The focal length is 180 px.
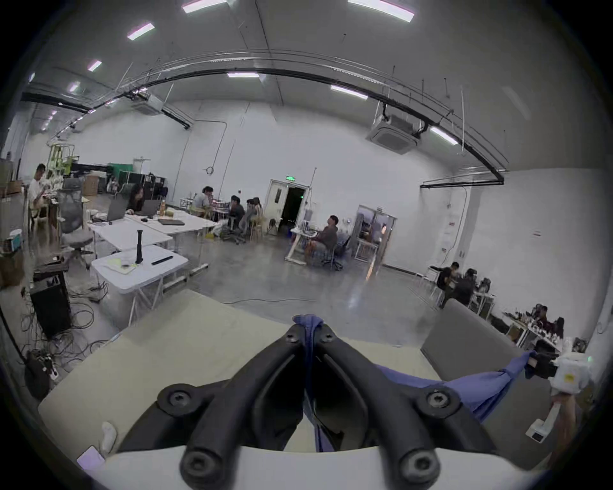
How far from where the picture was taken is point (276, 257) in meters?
4.415

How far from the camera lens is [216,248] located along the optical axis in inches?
145.99

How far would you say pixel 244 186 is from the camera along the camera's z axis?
651.8 centimetres

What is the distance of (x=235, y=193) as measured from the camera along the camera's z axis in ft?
21.505

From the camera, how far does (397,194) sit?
21.435 feet

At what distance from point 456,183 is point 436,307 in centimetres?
396.9

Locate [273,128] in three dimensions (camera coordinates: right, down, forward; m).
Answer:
(-1.320, -4.596, 6.102)

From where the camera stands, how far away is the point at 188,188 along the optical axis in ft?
21.154

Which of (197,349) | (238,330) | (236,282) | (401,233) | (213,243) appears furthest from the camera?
(401,233)

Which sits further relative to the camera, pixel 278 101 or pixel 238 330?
pixel 278 101

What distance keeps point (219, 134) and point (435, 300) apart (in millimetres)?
9876

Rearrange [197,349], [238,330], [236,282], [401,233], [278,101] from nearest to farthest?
[197,349], [238,330], [236,282], [278,101], [401,233]

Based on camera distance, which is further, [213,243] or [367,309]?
[213,243]

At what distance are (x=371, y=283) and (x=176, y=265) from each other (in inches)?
173.06

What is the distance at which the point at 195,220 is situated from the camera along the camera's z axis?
7.574 ft

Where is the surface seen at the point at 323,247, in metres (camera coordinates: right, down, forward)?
(0.384, 0.041, 4.085)

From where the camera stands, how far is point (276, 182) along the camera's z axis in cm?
656.5

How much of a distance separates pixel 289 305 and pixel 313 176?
17.520ft

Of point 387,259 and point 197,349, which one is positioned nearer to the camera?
point 197,349

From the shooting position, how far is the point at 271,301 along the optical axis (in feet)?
7.674

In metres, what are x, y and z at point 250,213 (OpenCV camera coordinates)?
(-1.433, -0.818, 4.410)

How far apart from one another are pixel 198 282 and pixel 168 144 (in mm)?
8237

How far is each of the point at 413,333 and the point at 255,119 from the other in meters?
8.333
